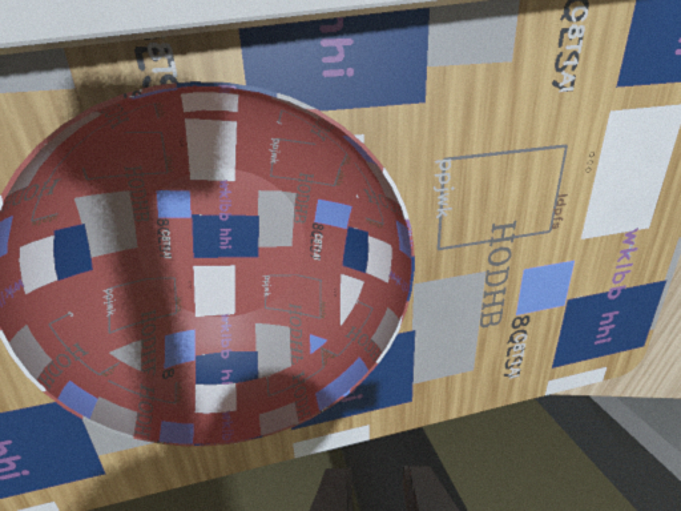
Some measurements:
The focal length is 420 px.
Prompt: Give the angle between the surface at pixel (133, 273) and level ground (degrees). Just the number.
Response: 31

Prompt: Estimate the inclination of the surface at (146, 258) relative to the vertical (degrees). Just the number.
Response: 89

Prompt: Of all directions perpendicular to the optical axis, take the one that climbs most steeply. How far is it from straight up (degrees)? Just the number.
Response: 61

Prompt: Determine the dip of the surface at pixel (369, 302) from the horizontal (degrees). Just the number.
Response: 57

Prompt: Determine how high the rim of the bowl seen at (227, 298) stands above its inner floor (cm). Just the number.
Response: 3.8

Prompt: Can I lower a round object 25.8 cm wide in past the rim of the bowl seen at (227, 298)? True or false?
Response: False

